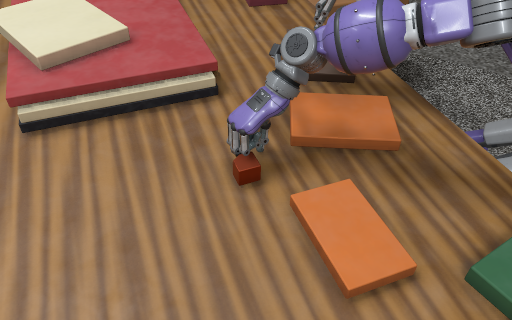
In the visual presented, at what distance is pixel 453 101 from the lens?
2415 mm

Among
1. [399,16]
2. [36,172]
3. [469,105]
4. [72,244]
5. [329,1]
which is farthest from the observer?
[469,105]

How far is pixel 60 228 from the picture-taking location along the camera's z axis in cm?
72.3

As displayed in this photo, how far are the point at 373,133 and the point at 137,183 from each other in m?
0.471

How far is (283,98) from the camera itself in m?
0.764

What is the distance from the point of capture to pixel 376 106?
37.40 inches

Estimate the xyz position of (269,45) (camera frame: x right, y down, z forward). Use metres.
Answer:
(0.038, -0.318, 1.213)

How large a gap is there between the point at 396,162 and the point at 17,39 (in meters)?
0.861

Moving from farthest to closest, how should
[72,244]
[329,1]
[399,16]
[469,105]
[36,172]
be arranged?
[469,105], [329,1], [36,172], [72,244], [399,16]

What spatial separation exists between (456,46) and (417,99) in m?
2.190

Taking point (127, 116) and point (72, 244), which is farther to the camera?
point (127, 116)

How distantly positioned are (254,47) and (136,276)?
751 mm

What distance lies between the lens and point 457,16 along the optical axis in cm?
62.3

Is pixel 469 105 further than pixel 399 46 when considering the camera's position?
Yes

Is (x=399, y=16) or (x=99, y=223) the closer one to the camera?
(x=399, y=16)

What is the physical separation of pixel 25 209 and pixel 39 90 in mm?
265

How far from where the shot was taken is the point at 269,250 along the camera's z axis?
2.289ft

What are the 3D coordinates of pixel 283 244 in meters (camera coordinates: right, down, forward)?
(0.045, 0.137, 0.707)

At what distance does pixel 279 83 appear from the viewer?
74.9 centimetres

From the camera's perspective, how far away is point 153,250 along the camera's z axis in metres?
0.694

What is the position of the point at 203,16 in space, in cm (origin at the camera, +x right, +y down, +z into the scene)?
(-16.2, -44.2, 134.6)

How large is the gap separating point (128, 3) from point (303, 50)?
703 mm

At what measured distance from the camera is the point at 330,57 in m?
0.702
